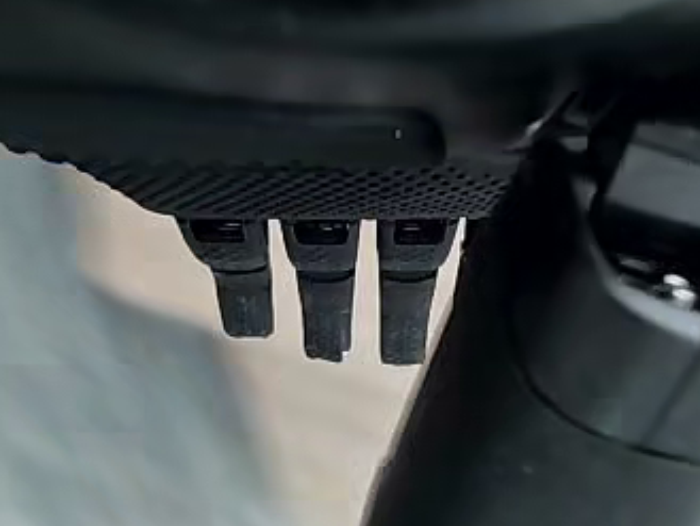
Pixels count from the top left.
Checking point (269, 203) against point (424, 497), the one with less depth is point (424, 497).
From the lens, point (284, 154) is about 0.06 meters away.
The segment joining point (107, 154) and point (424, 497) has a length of 0.05 meters.
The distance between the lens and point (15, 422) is 0.61 meters.
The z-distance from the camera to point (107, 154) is 0.07 meters.
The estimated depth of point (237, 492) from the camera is 0.81 meters.
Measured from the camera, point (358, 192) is 0.08 meters away.
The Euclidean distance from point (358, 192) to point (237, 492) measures 0.81 meters.
